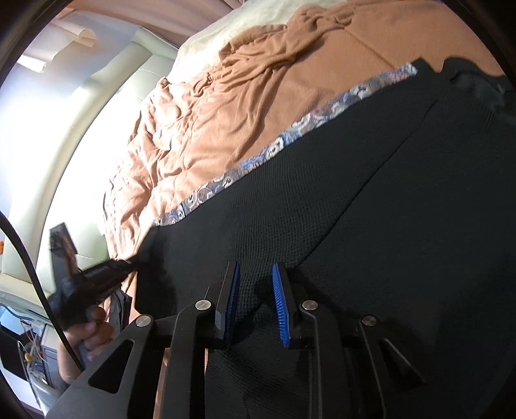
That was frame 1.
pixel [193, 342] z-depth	5.5 centimeters
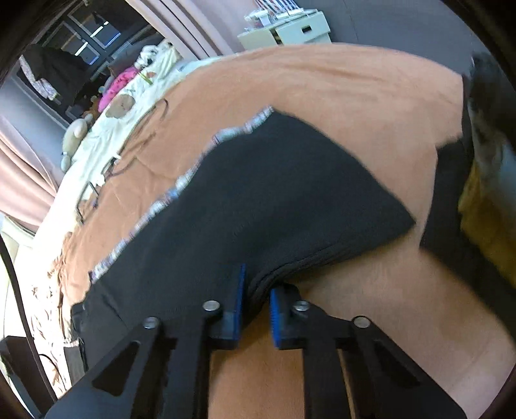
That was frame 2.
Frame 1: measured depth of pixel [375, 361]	4.3 centimeters
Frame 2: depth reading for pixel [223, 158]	19.1 centimeters
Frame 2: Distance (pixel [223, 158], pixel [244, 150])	2.3 centimeters
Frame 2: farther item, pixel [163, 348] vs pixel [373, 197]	pixel [373, 197]
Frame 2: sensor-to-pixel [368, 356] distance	5.0 centimeters
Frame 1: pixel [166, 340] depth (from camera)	6.1 centimeters
